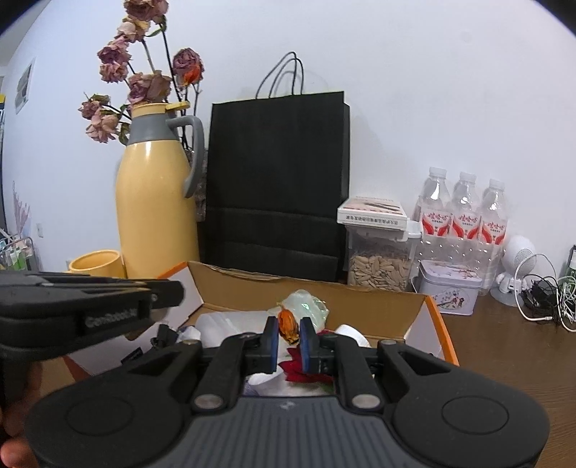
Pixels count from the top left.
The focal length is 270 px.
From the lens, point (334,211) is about 40.8 centimeters away.
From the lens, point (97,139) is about 38.7 centimeters away.
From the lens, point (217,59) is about 48.6 centimeters away.
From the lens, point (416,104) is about 40.7 centimeters away.
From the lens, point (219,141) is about 44.9 centimeters away.
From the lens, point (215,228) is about 49.6 centimeters away.
